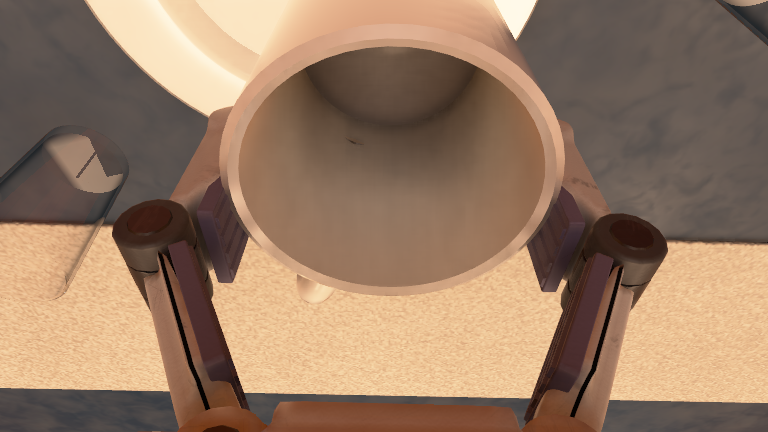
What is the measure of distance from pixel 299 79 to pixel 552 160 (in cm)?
9.7

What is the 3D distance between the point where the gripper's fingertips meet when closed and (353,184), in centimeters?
2.6

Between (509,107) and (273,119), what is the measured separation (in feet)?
0.217

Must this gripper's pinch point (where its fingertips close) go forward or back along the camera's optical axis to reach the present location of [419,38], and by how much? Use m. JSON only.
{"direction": "back", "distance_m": 0.053}

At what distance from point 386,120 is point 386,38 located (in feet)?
0.341

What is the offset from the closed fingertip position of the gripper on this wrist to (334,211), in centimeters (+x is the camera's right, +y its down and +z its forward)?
(-1.7, 1.3, 1.0)

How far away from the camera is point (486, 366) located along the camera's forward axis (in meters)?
0.568

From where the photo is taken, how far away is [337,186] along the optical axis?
15.4 centimetres

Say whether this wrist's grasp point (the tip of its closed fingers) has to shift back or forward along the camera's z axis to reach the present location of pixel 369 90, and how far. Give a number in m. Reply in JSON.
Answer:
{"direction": "forward", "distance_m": 0.042}

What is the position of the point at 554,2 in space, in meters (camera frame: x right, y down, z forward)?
(0.102, -0.128, 0.286)

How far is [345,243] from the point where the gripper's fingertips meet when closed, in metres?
0.027

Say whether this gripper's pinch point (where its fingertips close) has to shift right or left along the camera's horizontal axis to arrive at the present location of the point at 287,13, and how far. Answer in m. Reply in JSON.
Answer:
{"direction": "left", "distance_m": 0.025}

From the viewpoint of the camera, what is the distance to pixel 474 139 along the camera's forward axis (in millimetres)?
155

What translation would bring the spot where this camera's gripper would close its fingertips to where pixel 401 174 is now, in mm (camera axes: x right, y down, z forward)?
(4, 0, 30)

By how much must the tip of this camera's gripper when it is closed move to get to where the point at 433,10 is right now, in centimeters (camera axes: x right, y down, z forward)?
(0.8, -2.4, -4.6)

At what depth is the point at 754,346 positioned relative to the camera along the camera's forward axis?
53.7 cm

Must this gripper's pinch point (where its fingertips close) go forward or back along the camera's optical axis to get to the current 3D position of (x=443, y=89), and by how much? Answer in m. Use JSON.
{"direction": "forward", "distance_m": 0.041}

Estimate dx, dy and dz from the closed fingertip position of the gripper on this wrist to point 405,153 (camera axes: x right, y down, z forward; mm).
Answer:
(6, -8, 38)

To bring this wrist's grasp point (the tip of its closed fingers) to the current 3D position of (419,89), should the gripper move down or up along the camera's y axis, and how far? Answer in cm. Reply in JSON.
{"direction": "up", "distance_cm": 3.2}

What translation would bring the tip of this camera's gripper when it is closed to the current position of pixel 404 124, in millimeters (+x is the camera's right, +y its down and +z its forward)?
(6, -21, 52)
